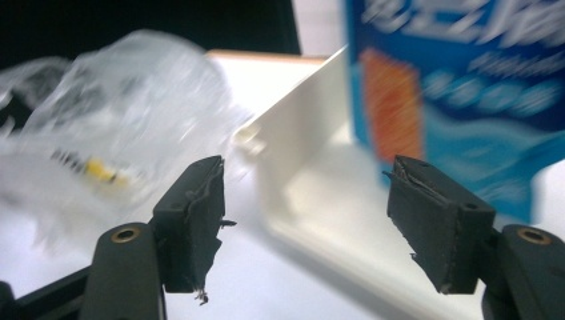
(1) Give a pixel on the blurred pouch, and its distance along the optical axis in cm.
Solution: column 455, row 87, 18.0 centimeters
